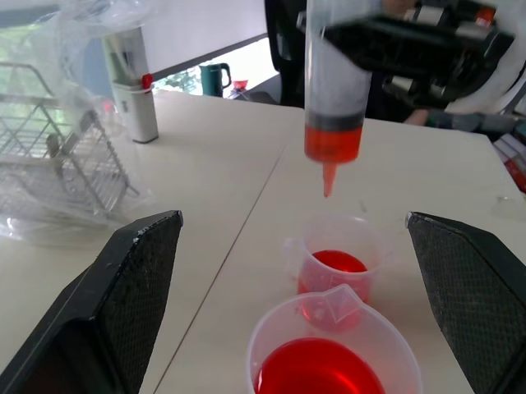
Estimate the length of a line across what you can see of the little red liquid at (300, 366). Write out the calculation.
True span ≈ 7.4 cm
Endpoints: (262, 366), (368, 366)
Span in the image = 368 - 262 = 106 px
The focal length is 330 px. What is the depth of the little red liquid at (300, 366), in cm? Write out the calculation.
Depth = focal length * true span / span in the image = 330 * 7.4 / 106 = 23.0 cm
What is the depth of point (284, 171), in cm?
52.7
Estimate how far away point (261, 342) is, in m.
0.213
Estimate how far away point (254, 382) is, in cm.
21.3
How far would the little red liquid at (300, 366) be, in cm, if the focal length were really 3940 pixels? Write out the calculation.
Depth = focal length * true span / span in the image = 3940 * 7.4 / 106 = 275.1 cm
